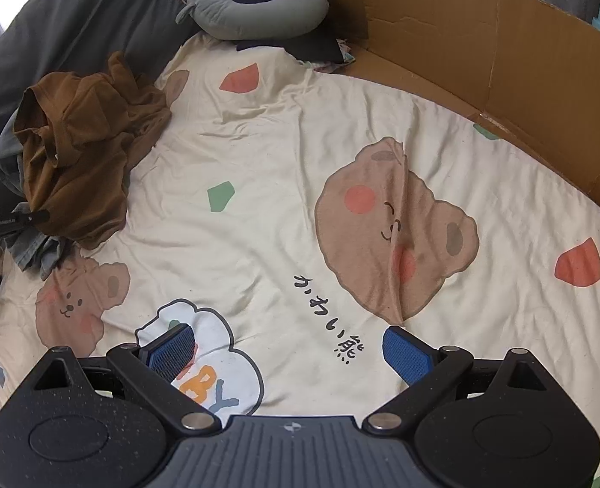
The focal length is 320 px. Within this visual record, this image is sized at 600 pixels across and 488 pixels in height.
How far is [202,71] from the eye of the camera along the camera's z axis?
52.9 centimetres

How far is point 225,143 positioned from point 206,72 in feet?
0.601

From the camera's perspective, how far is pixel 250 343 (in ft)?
0.996

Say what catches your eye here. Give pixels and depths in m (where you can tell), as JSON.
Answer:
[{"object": "bear-print sheet", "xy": [298, 203], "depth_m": 0.380}, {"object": "grey neck pillow", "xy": [255, 10], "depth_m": 0.480}, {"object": "dark grey cushion", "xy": [62, 19]}]

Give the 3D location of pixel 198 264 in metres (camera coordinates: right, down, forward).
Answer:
(-0.122, 0.024, 0.368)

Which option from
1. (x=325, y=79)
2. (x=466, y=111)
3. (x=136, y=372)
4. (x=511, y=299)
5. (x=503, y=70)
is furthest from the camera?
(x=325, y=79)

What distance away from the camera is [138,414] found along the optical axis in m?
0.052

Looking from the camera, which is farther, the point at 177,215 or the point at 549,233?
the point at 177,215

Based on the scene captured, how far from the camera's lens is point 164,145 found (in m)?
0.499

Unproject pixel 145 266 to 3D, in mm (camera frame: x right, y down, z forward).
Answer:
(-204, 29, 386)

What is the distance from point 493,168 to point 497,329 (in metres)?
0.206

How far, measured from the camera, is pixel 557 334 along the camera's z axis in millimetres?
228

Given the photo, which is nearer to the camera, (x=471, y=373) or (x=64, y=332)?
(x=471, y=373)

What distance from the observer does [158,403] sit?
5.9 cm

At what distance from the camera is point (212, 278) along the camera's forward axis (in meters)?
0.352

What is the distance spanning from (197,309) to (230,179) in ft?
0.617

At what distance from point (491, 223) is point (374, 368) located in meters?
0.204

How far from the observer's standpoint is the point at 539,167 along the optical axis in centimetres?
32.6
